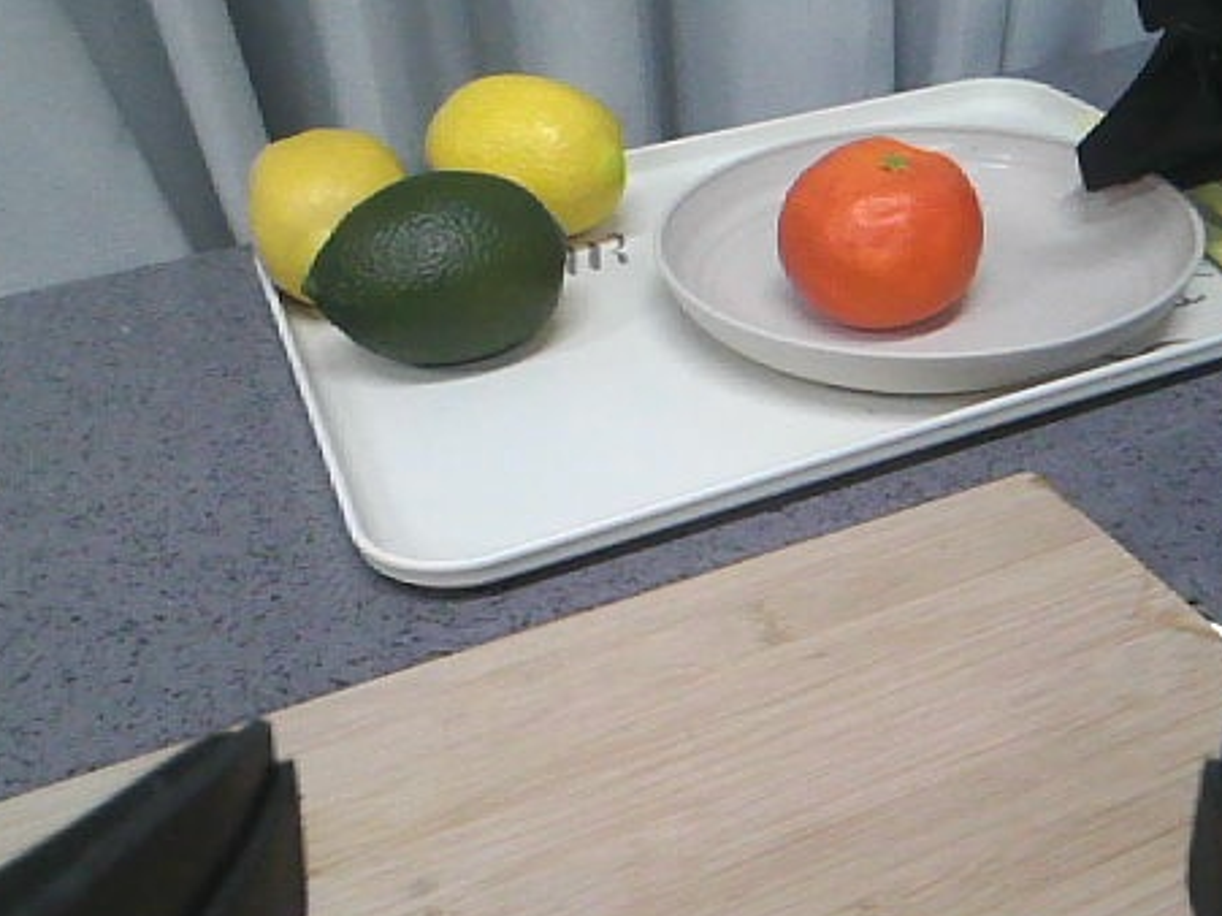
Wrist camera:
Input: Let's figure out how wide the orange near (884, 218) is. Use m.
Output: around 0.070 meters
